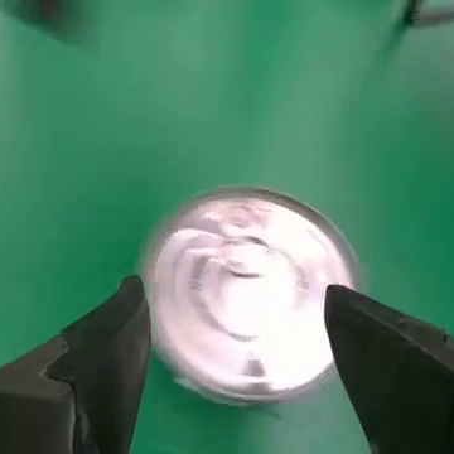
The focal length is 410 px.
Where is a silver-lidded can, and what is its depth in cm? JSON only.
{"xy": [225, 336], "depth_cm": 17.4}
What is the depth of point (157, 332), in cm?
17.4
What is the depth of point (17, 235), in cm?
19.6
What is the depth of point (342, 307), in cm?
9.3
